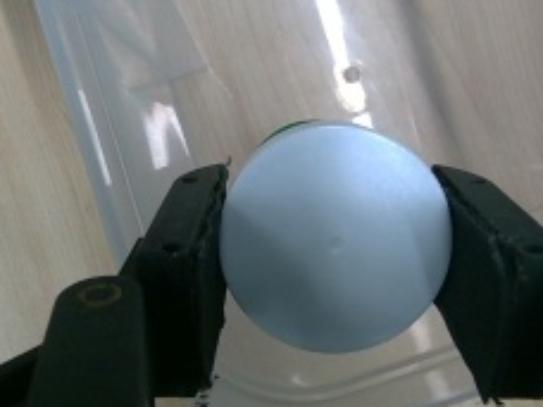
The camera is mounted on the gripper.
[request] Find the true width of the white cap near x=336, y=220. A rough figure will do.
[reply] 4 centimetres.
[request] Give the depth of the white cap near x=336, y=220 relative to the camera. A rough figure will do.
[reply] 9 centimetres.
